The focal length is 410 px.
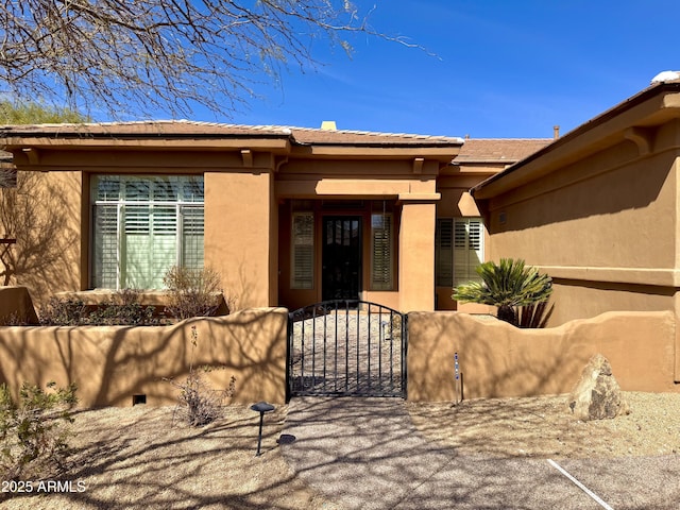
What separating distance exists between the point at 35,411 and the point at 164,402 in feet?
4.83

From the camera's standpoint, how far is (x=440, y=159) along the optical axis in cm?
960

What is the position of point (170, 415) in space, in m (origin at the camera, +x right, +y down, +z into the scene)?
(-1.99, 1.89, 4.81)

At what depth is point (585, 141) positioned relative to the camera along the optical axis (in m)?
6.55

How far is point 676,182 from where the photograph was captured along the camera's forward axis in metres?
5.21

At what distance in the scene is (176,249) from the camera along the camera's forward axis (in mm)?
8742

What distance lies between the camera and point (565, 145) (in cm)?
711

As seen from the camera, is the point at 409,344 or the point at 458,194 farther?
the point at 458,194

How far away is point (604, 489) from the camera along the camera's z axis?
3236 mm

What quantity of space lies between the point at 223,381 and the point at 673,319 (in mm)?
5793

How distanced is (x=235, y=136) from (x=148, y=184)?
7.53 ft

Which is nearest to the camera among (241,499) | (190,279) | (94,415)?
(241,499)

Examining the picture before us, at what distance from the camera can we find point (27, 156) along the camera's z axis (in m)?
8.55

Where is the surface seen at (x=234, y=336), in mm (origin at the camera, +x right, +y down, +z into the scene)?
(-1326, 1020, 5141)

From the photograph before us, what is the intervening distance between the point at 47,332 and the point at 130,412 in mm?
1487

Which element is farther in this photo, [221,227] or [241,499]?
[221,227]

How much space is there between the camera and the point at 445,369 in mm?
5254

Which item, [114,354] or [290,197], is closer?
[114,354]

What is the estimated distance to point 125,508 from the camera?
3.04 meters

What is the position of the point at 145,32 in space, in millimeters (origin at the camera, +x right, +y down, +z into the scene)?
(-2188, -2498, 4598)

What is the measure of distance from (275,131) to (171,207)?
2784 mm

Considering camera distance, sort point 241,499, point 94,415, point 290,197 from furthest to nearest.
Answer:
point 290,197
point 94,415
point 241,499

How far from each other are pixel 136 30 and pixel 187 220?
4811 millimetres
